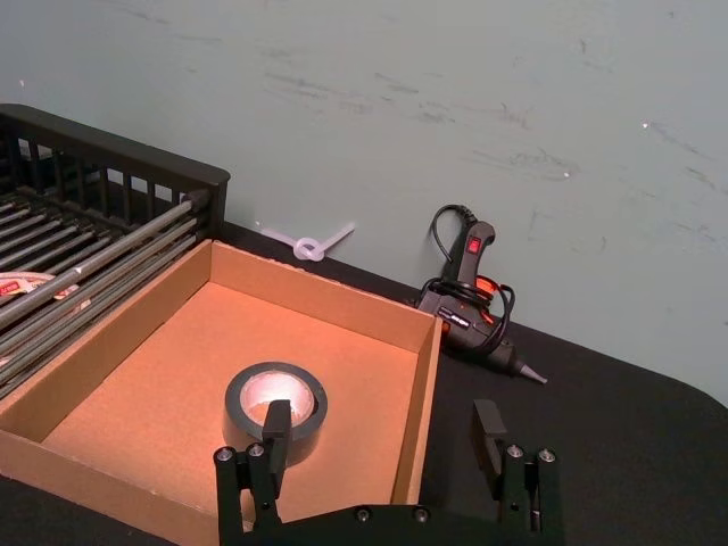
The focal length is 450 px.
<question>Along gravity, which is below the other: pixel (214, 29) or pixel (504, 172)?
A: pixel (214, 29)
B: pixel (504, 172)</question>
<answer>B</answer>
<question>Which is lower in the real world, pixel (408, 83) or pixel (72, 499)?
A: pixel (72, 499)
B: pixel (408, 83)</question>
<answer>A</answer>
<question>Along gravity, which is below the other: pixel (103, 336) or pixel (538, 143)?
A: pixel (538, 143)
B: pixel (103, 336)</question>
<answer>B</answer>
